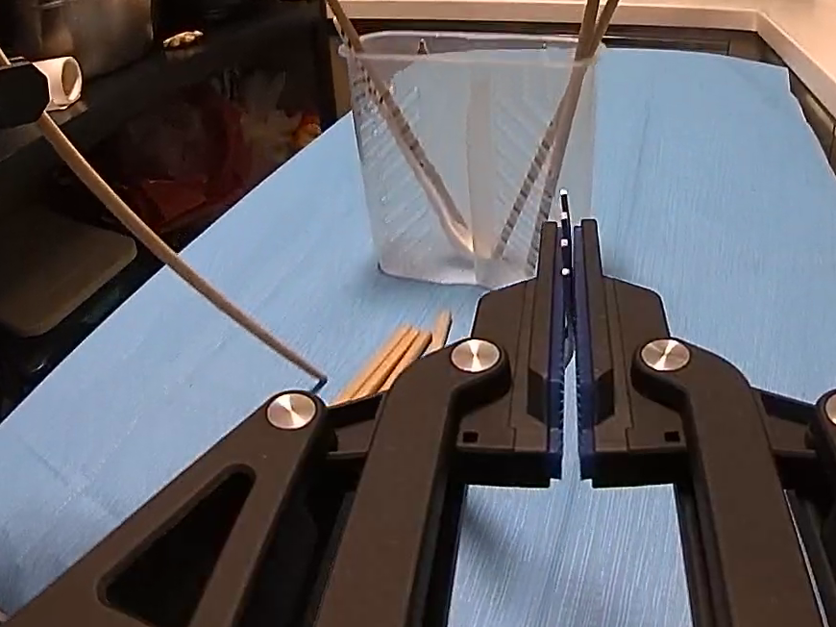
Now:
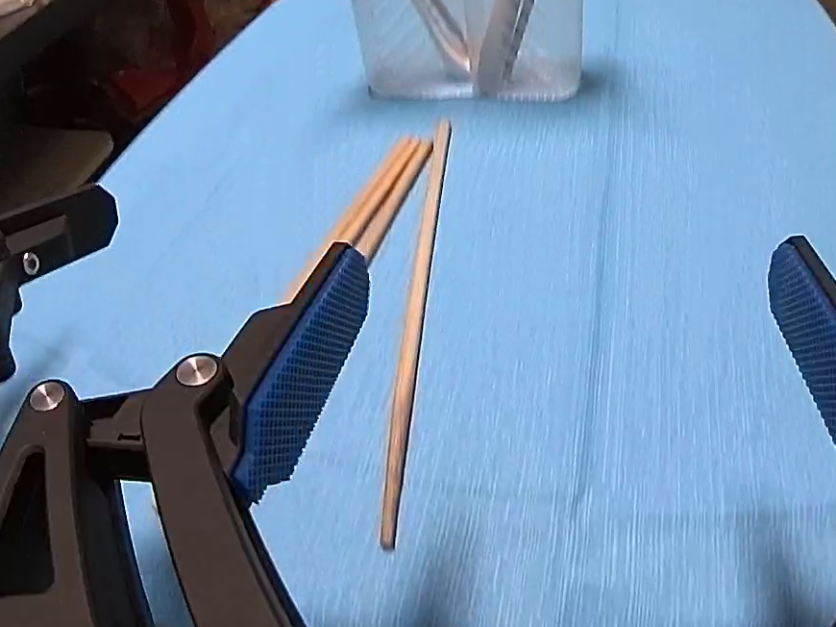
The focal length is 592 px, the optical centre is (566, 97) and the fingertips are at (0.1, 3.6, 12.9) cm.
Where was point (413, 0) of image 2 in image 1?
[422, 190]
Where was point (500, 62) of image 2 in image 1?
[500, 257]
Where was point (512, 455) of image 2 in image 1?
out of view
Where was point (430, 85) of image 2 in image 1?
[438, 270]
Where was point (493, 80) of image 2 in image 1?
[495, 273]
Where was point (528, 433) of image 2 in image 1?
out of view
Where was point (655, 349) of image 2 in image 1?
[614, 563]
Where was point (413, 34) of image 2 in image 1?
[422, 220]
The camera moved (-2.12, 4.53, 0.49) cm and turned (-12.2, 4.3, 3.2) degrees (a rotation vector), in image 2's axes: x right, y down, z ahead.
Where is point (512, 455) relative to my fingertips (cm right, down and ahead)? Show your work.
In image 1: out of view, so can't triangulate
Depth: about 17.4 cm
Right of the camera: about -1.8 cm
Down from the camera: about 12.2 cm
From the fingertips = (right, down, depth) - fingertips = (-1.8, 12.2, 17.4) - (0.1, 3.6, 12.9) = (-1.9, 8.6, 4.5) cm
Between the fingers? no
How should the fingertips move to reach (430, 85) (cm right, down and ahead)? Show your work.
In image 1: (438, 270)
Lens distortion: too large to triangulate
Depth: about 37.0 cm
Right of the camera: about -8.7 cm
Down from the camera: about -0.8 cm
From the fingertips = (right, down, depth) - fingertips = (-8.7, -0.8, 37.0) - (0.1, 3.6, 12.9) = (-8.8, -4.4, 24.1) cm
Between the fingers? no
